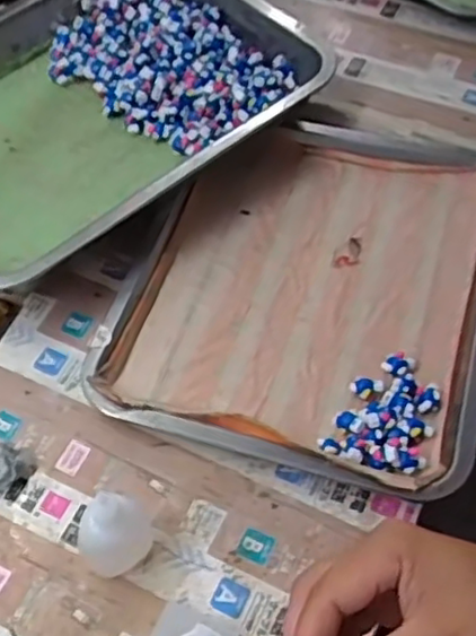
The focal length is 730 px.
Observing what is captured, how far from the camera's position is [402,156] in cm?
60.8

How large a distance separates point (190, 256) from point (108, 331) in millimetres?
99

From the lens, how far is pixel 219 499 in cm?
45.9

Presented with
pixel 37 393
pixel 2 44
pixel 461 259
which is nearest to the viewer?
pixel 37 393

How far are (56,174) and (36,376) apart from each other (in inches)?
7.26

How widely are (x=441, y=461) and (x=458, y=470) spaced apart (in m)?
0.020

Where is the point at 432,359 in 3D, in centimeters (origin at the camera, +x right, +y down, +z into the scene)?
(13.3, 3.1, 51.5)

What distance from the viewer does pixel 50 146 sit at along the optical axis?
621 mm

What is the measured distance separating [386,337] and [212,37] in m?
0.296

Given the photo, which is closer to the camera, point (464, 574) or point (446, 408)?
point (464, 574)

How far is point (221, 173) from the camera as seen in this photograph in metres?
0.611

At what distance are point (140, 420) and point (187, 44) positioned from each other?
0.333 meters

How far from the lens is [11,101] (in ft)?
2.103

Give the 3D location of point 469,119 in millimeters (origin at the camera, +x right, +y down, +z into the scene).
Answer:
(184, -156, 627)

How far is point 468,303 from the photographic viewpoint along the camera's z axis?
54.6 centimetres

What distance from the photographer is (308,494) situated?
0.464 m

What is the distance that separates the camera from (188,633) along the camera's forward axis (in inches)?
15.56

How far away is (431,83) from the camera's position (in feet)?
2.146

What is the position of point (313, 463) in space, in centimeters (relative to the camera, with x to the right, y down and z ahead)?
(4.7, 9.2, 45.3)

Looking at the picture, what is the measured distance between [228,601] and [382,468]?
128 mm

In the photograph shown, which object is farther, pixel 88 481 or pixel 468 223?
pixel 468 223

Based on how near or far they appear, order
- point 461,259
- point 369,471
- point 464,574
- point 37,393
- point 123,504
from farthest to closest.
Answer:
1. point 461,259
2. point 37,393
3. point 369,471
4. point 123,504
5. point 464,574

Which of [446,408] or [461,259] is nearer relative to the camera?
[446,408]
